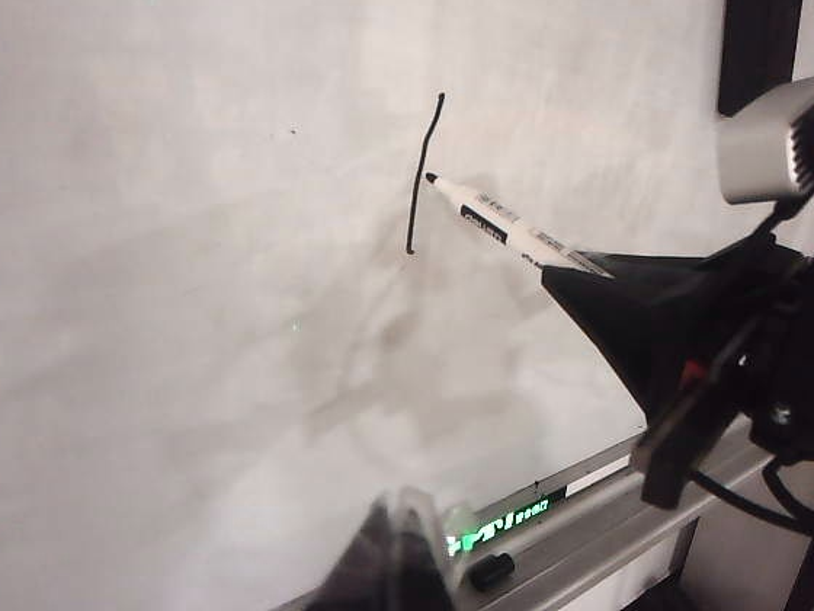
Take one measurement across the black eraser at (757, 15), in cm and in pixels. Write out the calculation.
Real size ≈ 4.7 cm
Opposite edges: (726, 12), (798, 21)
Size in pixels = √((798 − 726)² + (21 − 12)²) = 73 px
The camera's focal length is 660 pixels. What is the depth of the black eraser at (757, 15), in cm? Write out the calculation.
Distance = focal length × real size ÷ size in pixels = 660 × 4.7 ÷ 73 = 42.5 cm
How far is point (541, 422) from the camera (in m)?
0.502
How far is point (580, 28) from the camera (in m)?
0.364
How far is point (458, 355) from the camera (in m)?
0.411
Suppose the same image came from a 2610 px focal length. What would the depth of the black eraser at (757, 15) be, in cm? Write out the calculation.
Distance = focal length × real size ÷ size in pixels = 2610 × 4.7 ÷ 73 = 168.0 cm
